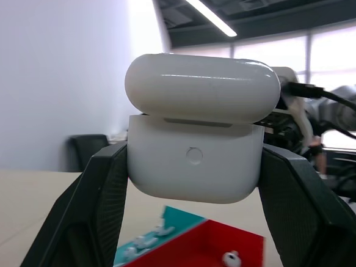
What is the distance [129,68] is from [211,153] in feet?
0.134

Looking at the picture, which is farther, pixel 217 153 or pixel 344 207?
pixel 217 153

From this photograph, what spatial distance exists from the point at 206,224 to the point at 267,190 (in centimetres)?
23.8

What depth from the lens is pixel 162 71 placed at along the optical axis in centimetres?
7.7

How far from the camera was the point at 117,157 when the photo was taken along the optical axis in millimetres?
81

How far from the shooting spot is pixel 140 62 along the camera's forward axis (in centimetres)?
7.9

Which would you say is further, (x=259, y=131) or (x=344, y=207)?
(x=259, y=131)

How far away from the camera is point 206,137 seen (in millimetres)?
87

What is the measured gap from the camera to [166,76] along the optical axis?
0.250 feet

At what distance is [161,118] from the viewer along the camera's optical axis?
0.088 meters

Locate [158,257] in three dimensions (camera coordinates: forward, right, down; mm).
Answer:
(246, -20, 128)

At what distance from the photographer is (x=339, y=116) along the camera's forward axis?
323 mm

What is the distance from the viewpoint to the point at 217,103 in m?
0.077

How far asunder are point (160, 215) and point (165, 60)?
400 mm

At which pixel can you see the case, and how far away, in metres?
[194, 161], 0.088 metres

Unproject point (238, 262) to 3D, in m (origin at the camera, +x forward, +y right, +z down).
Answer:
(0.276, 0.070, 0.149)

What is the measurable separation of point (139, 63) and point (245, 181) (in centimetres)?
5.5
